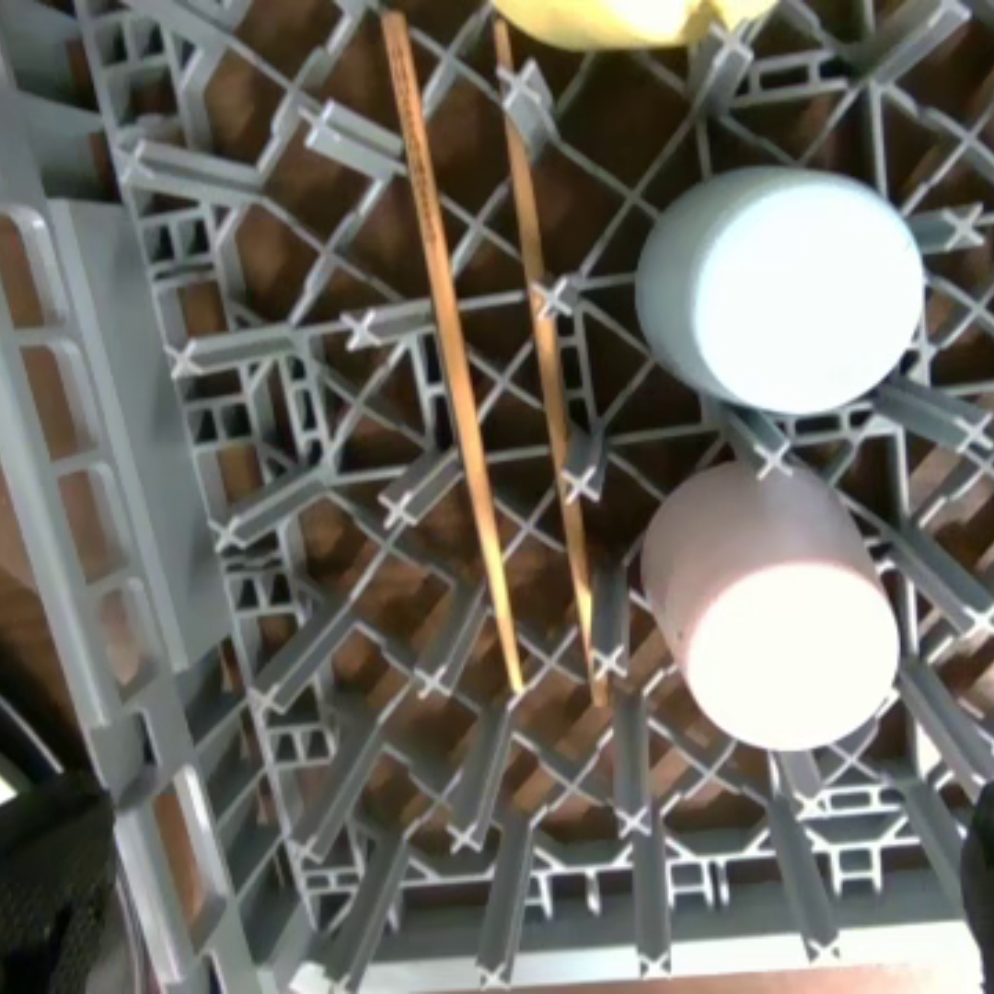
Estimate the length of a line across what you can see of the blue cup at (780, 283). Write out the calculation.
Physical size ≈ 6.0 cm
Edges: (780, 169), (780, 418)
Size in the image = 418 − 169 = 249 px
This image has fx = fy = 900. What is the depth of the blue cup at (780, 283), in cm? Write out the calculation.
Distance from the camera = focal length × physical size / size in the image = 900 × 6.0 / 249 = 21.7 cm
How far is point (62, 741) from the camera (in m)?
0.391
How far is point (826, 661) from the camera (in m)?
0.238
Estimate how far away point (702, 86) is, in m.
0.264
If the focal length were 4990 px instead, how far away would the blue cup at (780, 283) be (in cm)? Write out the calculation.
Distance from the camera = focal length × physical size / size in the image = 4990 × 6.0 / 249 = 120.2 cm
